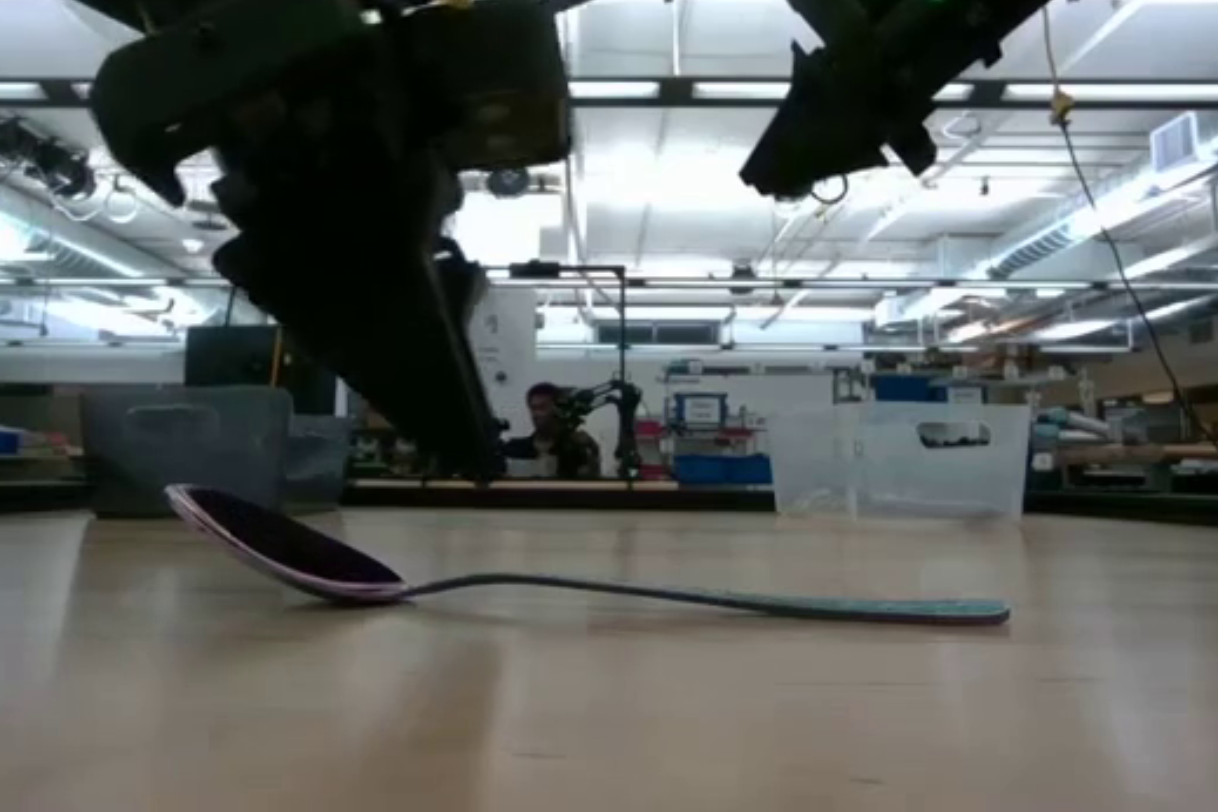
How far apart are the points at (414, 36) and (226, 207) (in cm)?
7.2
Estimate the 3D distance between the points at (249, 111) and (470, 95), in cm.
7.8
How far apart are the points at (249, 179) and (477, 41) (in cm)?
7.6
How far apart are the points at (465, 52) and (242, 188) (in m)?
0.074
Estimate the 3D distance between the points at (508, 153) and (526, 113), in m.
0.024
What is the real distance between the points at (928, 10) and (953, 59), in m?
0.029
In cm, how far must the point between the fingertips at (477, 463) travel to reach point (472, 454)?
2.5
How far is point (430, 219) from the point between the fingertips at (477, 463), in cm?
7.0
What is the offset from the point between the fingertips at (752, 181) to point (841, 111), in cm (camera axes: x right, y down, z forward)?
3.4, -2.1, -6.3
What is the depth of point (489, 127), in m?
0.243
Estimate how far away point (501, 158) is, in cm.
26.3
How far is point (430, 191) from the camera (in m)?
0.192
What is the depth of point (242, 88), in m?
0.145
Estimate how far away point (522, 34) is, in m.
0.223
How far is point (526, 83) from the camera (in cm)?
22.0
